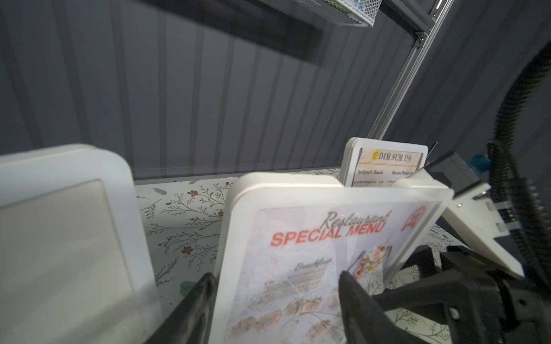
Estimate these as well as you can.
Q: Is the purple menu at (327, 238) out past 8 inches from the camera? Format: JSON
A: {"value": false}
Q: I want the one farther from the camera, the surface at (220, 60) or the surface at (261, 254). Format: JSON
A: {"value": "surface at (220, 60)"}
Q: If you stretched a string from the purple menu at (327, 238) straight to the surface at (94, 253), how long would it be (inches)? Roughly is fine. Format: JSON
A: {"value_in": 4}
